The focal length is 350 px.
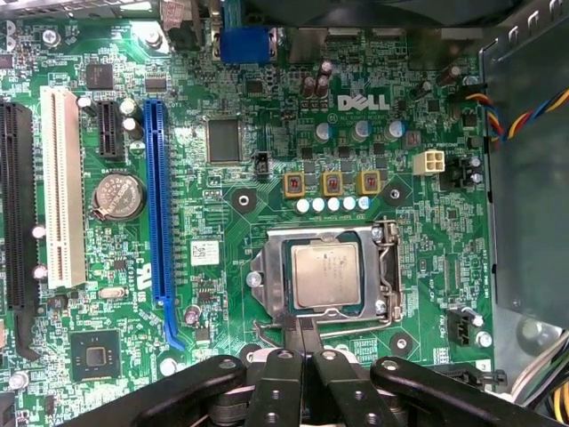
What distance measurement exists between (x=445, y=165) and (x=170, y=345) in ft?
0.529

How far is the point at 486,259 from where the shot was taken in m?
0.182

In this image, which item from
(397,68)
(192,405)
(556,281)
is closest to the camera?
(192,405)

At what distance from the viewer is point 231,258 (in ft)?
0.557

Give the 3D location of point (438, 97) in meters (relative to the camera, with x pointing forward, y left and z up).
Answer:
(0.180, -0.080, 0.063)

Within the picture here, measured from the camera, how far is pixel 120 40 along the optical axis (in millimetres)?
166

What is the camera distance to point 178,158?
0.551 ft

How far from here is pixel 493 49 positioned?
7.21 inches

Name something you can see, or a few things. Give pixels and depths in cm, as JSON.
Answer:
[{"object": "round coin battery", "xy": [118, 194], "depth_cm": 15.9}, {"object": "green motherboard", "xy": [266, 116], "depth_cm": 17.2}]

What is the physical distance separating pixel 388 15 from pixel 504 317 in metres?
0.167

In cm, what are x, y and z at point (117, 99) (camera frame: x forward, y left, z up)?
(16.6, 7.8, 5.7)

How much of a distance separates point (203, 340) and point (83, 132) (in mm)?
113

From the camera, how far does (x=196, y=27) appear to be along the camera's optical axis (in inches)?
6.19

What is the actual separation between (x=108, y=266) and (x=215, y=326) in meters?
0.057

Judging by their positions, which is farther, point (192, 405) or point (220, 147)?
point (220, 147)

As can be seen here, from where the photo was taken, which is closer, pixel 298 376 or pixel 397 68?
pixel 298 376

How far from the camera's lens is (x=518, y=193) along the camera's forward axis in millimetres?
173

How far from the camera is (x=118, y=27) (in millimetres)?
166
